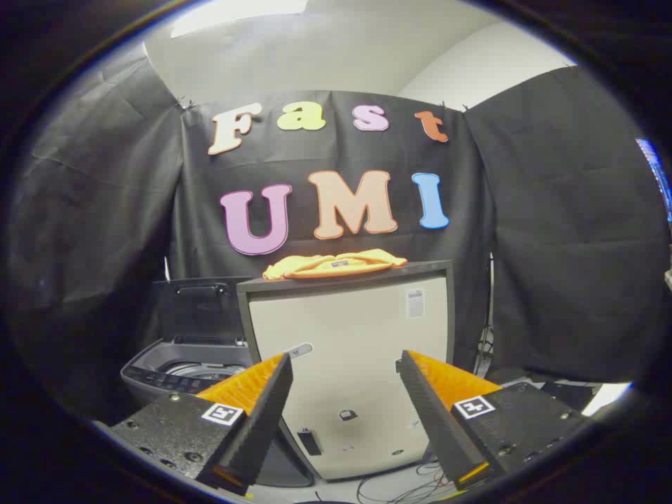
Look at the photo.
Q1. Estimate the real-world distance between the washing machine at (x=189, y=367) and the spot at (x=194, y=214). Measure in inches. Round it. Number only.
A1. 27

Q2. For this image, determine the depth of the washing machine at (x=189, y=367). Measure in inches. Round it. Number only.
A2. 18

Q3. Less than 15 inches between the lens and the spot at (x=435, y=172)?
A3. nope

Q4. How far is the spot at (x=206, y=396) from where the picture was taken, in inches? Round it. Number only.
A4. 3

Q5. How far is the spot at (x=404, y=177) from where the picture was taken, in inches? Round it. Number only.
A5. 35

Q6. Let me check the distance from the spot at (x=513, y=316) to the spot at (x=206, y=396). Measure in inches. Round it. Number only.
A6. 52

Q7. what is distance of the spot at (x=513, y=316) to the camera
Measure in inches. Round it. Number only.
A7. 35

